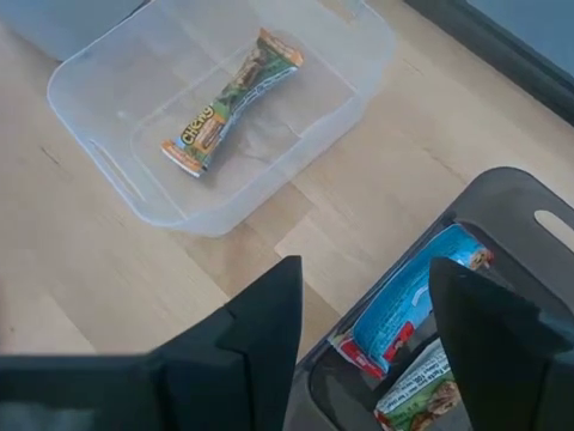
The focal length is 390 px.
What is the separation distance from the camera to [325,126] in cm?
29.0

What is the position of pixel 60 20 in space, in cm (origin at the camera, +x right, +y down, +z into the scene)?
(-17.7, -15.3, 32.1)

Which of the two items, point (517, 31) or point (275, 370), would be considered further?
point (517, 31)

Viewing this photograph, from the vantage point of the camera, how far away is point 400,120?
0.31 meters

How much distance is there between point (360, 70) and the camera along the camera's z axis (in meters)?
0.33

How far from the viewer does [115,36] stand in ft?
0.88

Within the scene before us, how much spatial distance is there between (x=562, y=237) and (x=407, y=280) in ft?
0.32

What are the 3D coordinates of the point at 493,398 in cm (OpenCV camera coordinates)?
(3.9, 3.4, 6.9)

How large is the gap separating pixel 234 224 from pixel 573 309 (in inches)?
10.06

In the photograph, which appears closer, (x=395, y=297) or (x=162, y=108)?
(x=395, y=297)

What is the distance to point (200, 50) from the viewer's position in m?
0.35

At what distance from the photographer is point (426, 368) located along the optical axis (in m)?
0.24

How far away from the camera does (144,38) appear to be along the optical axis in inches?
14.16

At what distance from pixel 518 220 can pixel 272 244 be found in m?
0.17

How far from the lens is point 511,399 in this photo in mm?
63

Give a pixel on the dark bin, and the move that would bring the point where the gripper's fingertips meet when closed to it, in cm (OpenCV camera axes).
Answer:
[563, 281], offset (17.2, 2.8, 14.4)

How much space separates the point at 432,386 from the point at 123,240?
245 mm
